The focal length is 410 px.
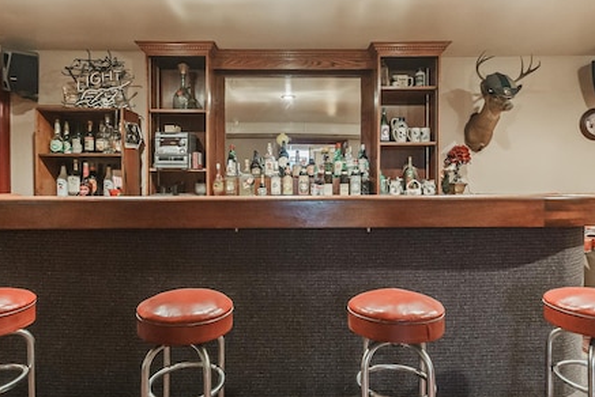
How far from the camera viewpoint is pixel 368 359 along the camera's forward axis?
134 centimetres

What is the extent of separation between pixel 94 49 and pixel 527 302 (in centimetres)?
396

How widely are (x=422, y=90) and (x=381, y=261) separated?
7.41 feet

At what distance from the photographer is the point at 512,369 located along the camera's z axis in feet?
6.04

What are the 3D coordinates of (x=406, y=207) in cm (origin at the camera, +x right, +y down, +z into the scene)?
(42, 3, 160)

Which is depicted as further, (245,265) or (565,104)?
(565,104)

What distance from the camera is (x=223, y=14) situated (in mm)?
2955

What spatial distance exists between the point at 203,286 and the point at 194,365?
0.42m

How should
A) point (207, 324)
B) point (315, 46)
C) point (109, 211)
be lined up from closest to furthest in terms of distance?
point (207, 324)
point (109, 211)
point (315, 46)

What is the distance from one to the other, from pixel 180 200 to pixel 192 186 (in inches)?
91.9

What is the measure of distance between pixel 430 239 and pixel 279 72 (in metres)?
2.56

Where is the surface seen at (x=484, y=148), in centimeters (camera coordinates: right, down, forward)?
(183, -49, 405)

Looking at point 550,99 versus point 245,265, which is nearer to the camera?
point 245,265

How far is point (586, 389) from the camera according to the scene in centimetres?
141

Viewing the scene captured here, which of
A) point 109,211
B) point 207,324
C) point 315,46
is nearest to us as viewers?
point 207,324

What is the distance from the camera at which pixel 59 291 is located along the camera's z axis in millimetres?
1788

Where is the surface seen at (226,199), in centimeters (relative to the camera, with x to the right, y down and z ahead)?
(-28, 0, 159)

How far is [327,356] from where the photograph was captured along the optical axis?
1.83 meters

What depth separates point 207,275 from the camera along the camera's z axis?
1.80 metres

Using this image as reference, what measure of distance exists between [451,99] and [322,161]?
56.7 inches

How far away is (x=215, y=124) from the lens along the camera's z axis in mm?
3862

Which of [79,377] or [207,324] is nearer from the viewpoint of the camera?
[207,324]

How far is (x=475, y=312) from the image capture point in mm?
1825
